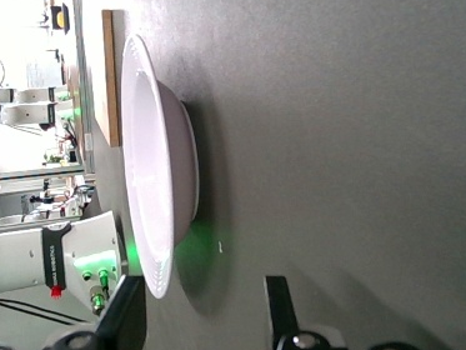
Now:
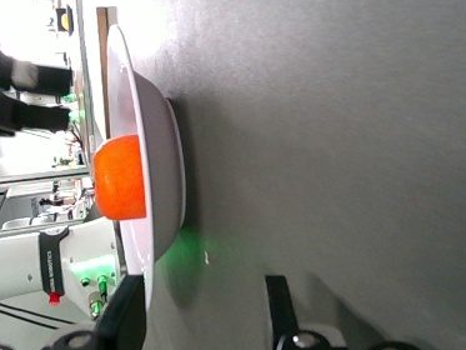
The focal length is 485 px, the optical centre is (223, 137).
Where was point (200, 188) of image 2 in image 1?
[215, 184]
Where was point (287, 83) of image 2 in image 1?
[305, 94]
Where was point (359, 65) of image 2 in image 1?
[369, 84]
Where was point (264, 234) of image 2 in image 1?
[279, 223]
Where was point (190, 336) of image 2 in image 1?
[200, 321]
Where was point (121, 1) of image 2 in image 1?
[131, 6]
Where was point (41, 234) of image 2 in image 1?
[44, 229]
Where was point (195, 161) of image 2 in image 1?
[210, 160]
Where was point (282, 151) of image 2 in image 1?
[299, 152]
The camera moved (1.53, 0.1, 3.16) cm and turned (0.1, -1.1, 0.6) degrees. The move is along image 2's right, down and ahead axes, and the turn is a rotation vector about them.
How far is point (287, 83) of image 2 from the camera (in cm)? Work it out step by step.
Match in image 1: (305, 94)
Lens distortion: small
Without the rotation = (305, 94) rotated by (-0.1, 1.1, -0.6) degrees = (314, 94)
Shift in x = 314 − 287 = 27 px
Pixels from centre = 314 − 223 = 91 px
Depth = (focal length × move right − pixels from centre × move ahead) ÷ shift = (485 × 1.53 − 91 × 3.16) ÷ 27 = (742.05 − 287.56) ÷ 27 = 454.49 ÷ 27 = 16.8 cm
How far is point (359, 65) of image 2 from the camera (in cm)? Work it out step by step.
Match in image 1: (369, 84)
Lens distortion: small
Without the rotation = (369, 84) rotated by (-0.1, 1.1, -0.6) degrees = (379, 83)
Shift in x = 379 − 359 = 20 px
Pixels from centre = 379 − 223 = 156 px
Depth = (focal length × move right − pixels from centre × move ahead) ÷ shift = (485 × 1.53 − 156 × 3.16) ÷ 20 = (742.05 − 492.96) ÷ 20 = 249.09 ÷ 20 = 12.5 cm
